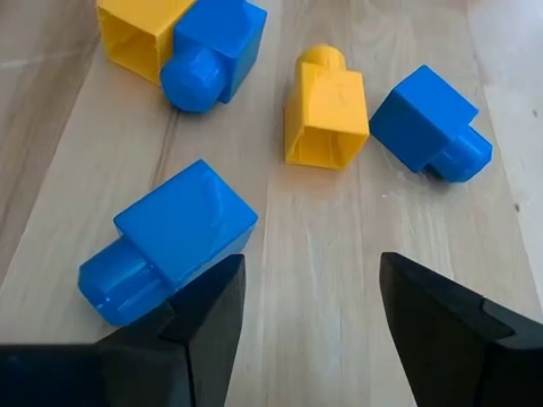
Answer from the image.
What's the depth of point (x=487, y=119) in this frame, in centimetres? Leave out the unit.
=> 23.0
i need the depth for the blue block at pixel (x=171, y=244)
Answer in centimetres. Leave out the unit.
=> 12.0
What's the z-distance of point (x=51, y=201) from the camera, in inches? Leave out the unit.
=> 5.8
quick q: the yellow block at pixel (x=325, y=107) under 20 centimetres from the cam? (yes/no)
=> Yes.
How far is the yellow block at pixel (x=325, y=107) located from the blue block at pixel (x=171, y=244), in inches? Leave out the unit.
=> 3.5
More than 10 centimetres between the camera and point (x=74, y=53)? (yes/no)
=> Yes.
